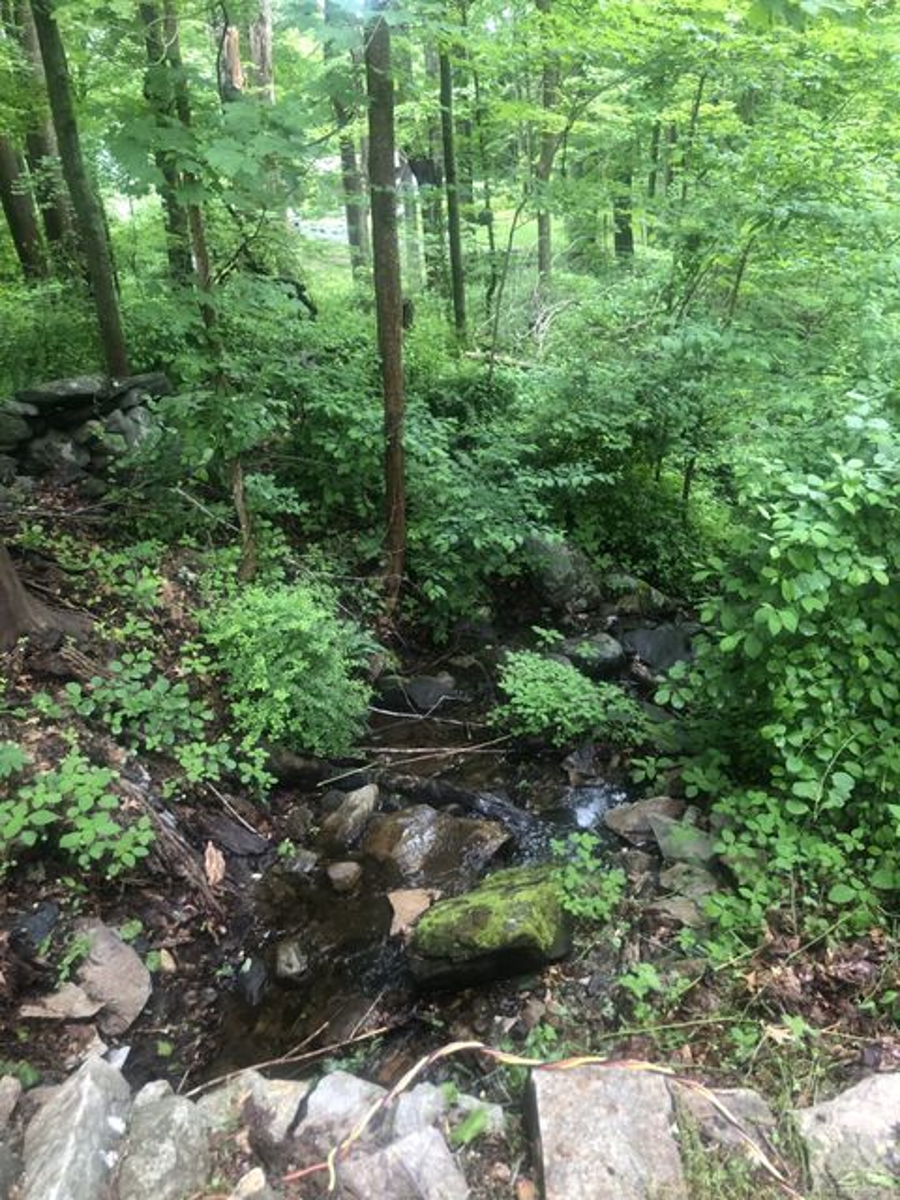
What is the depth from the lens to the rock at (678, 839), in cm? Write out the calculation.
Opposite edges: (653, 835), (715, 851)
Actual span across the view: about 36.4 cm
Span in pixels = sqrt((715 - 653)^2 + (851 - 835)^2) = 64 px
Focal length: about 740 px
Distance = focal length * actual span / span in pixels = 740 * 36.4 / 64 = 420.9 cm
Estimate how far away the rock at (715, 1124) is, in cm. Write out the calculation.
Opposite edges: (682, 1114), (774, 1116)
Actual span across the view: about 32.6 cm
Span in pixels = sqrt((774 - 682)^2 + (1116 - 1114)^2) = 92 px
Distance = focal length * actual span / span in pixels = 740 * 32.6 / 92 = 262.2 cm
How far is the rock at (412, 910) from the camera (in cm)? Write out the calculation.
Opposite edges: (387, 897), (439, 897)
Actual span across the view: about 31.0 cm
Span in pixels = 439 - 387 = 52 px
Distance = focal length * actual span / span in pixels = 740 * 31.0 / 52 = 441.2 cm
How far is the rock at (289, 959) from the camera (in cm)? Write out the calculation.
Opposite edges: (291, 938), (291, 980)
Actual span across the view: about 23.0 cm
Span in pixels = 980 - 938 = 42 px
Distance = focal length * actual span / span in pixels = 740 * 23.0 / 42 = 405.2 cm
